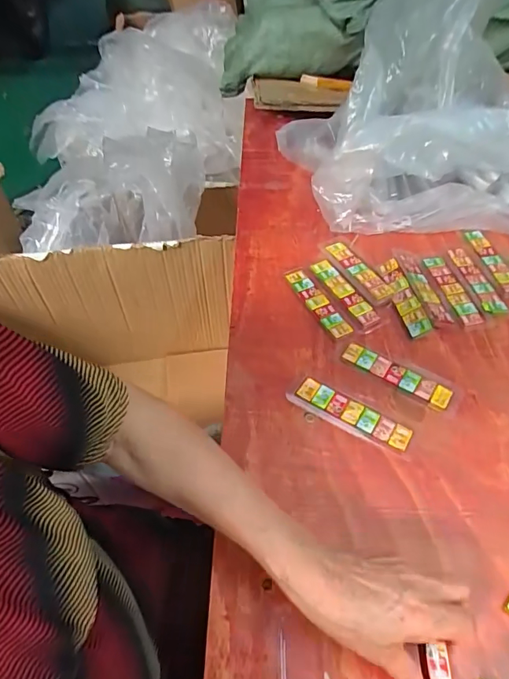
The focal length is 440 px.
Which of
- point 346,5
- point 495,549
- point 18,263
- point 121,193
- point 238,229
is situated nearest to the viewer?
point 495,549

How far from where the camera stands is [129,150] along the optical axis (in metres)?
0.970

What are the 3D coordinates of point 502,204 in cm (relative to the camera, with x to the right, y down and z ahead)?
(37.1, -20.2, 66.4)

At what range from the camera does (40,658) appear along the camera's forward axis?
24.9 cm

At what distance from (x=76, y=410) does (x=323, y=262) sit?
1.285ft

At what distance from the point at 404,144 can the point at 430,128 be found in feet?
0.117

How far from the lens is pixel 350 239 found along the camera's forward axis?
2.043 ft

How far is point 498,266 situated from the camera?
1.909ft

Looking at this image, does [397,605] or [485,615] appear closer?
[397,605]

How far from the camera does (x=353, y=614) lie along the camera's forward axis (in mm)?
292

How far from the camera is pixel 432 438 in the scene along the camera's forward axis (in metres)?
0.447

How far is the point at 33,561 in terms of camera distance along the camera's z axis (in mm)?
268

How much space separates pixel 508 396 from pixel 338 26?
0.788 meters

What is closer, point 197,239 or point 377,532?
point 377,532

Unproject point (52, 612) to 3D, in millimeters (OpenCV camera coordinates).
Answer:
(-122, 165, 268)

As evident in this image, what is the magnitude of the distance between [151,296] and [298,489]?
54.8 cm

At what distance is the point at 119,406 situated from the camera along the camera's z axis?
1.103ft

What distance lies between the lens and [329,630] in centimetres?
29.9

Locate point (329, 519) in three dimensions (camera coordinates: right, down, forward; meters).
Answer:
(0.068, 0.162, 0.399)

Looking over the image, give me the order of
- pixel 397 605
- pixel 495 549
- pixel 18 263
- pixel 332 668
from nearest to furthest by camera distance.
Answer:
pixel 397 605 < pixel 332 668 < pixel 495 549 < pixel 18 263

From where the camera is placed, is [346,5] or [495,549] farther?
[346,5]

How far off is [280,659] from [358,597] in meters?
0.089

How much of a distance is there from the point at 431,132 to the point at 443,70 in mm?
184
